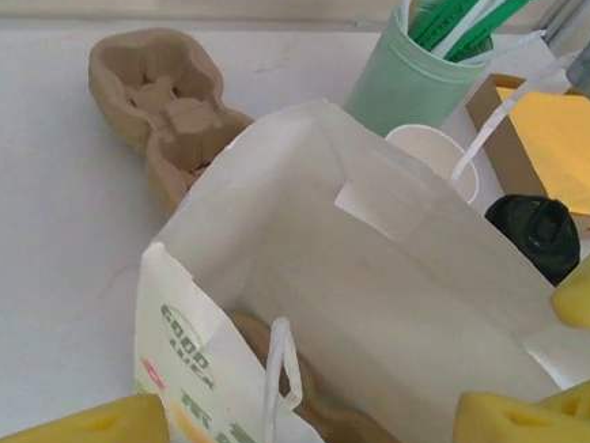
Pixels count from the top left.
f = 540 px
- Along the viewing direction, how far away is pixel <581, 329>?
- 0.224 meters.
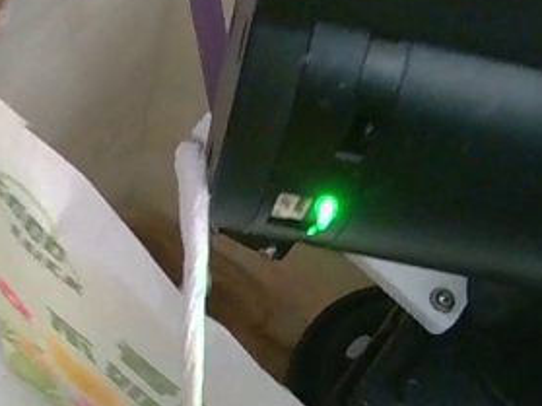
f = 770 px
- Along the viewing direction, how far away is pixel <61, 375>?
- 0.310 meters.
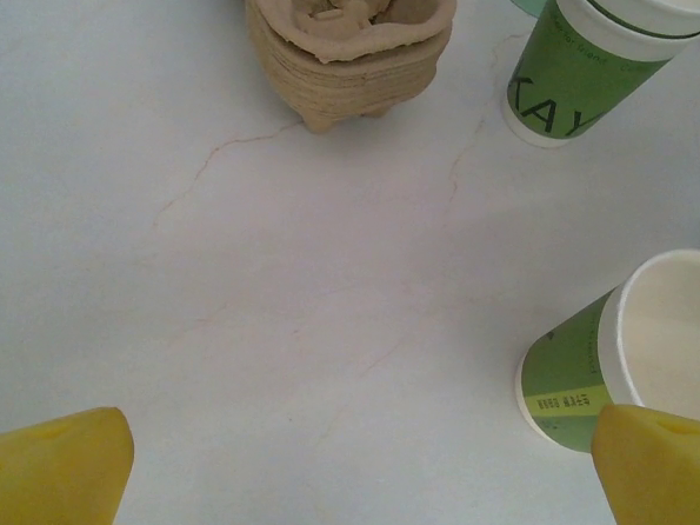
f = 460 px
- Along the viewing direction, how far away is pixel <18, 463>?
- 0.070 meters.
